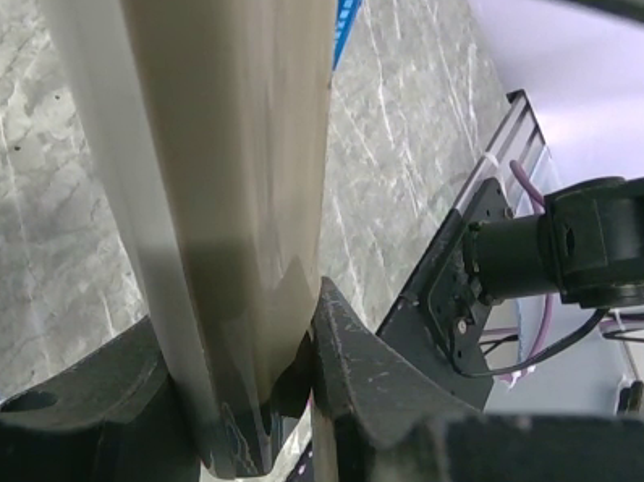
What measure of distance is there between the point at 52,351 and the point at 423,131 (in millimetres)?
358

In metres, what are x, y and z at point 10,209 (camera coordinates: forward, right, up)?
(0.229, -0.116, 0.012)

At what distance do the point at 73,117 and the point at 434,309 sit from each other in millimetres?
284

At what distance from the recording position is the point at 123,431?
0.211 ft

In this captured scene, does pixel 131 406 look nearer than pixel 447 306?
Yes

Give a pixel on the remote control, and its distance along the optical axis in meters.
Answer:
(204, 65), 0.044 meters

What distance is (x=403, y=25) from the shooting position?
1.717 feet

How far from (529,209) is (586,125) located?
144 millimetres

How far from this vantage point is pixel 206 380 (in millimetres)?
86

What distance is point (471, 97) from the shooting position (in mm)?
611

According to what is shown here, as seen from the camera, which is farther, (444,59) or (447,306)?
(444,59)

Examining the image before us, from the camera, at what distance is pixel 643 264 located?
1.370ft

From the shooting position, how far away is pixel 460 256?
49.9 cm

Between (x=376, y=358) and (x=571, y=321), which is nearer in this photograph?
(x=376, y=358)

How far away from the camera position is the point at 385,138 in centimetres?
46.2

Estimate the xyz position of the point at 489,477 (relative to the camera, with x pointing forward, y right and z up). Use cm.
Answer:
(3.3, 0.9, -1.2)

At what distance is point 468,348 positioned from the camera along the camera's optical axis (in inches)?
19.01

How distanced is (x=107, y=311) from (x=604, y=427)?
0.797ft
